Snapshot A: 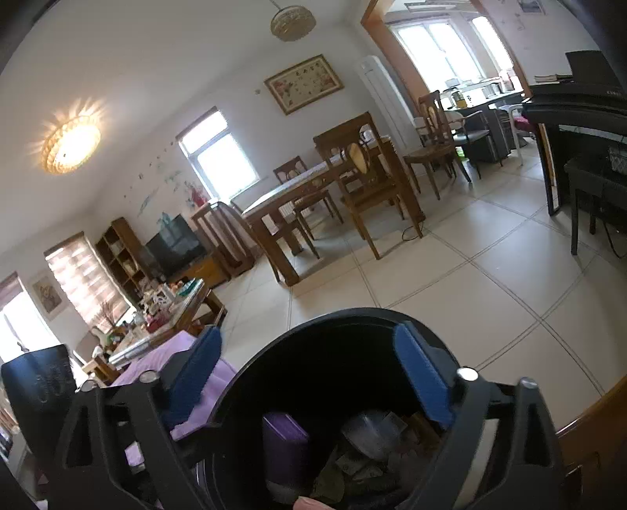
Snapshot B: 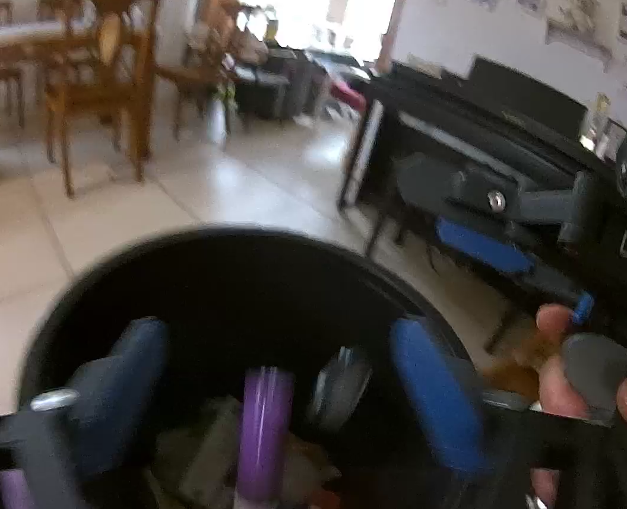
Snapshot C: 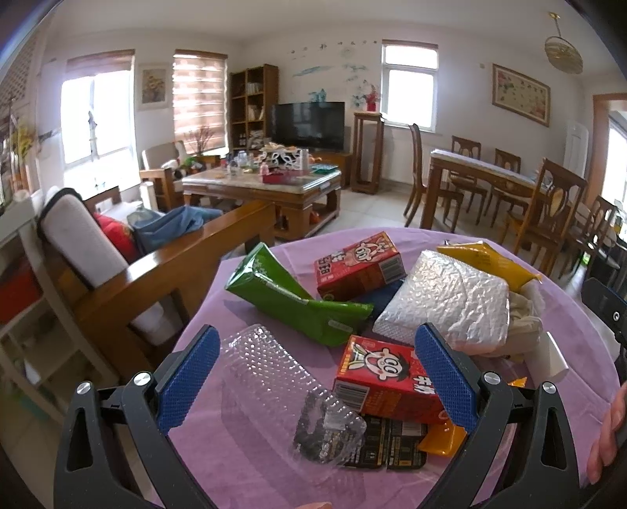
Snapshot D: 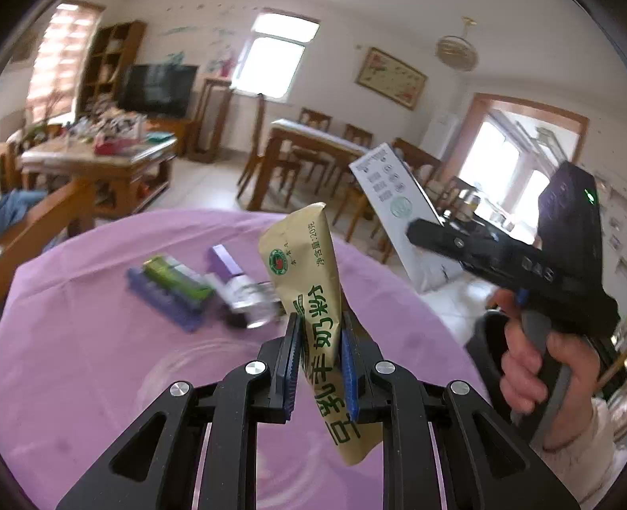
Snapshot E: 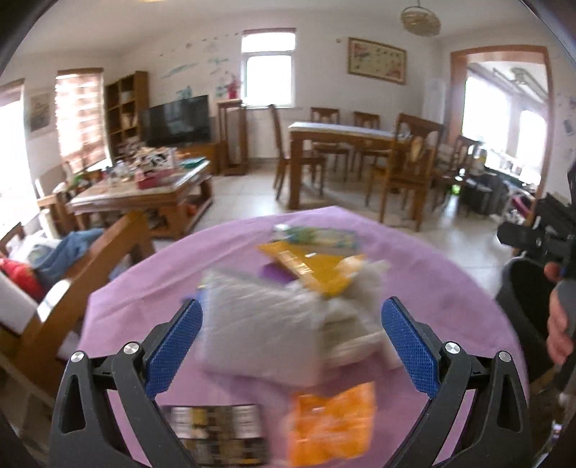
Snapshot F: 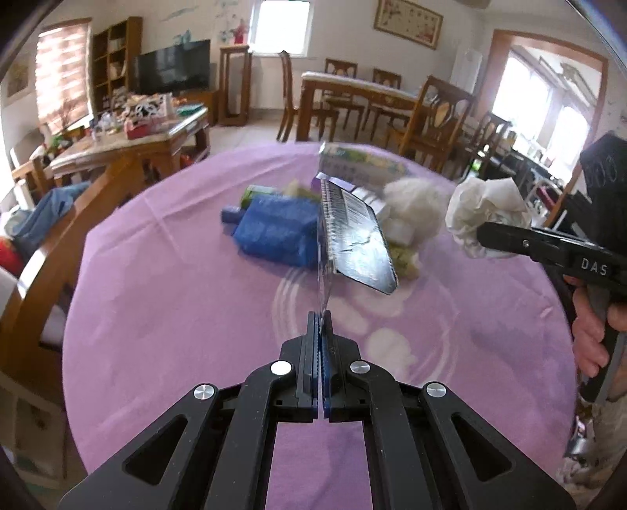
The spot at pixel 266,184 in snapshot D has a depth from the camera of 1.91 m.
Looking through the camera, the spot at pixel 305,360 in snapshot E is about 0.16 m away.
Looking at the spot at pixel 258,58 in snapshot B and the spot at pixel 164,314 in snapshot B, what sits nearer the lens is the spot at pixel 164,314 in snapshot B.
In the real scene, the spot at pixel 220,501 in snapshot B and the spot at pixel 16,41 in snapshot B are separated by 1.77 m, point to point.
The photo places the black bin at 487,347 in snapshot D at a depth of 0.31 m.
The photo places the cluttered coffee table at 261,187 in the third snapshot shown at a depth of 1.68 m.
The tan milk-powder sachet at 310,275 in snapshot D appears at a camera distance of 0.12 m.
